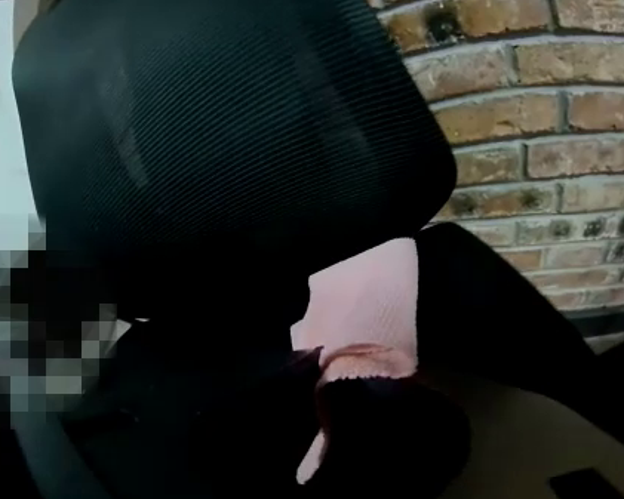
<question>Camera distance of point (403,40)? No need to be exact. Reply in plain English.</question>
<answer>Looks like 0.17 m.</answer>
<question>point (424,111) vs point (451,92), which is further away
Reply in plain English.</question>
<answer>I'd go with point (451,92).</answer>
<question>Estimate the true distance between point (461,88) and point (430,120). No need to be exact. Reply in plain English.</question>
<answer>Roughly 0.13 m.</answer>
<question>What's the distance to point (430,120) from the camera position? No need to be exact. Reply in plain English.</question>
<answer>0.13 m.</answer>
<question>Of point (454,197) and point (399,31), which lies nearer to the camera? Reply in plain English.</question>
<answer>That would be point (399,31).</answer>
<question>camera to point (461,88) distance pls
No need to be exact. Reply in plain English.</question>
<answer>It's roughly 0.18 m from the lens.</answer>
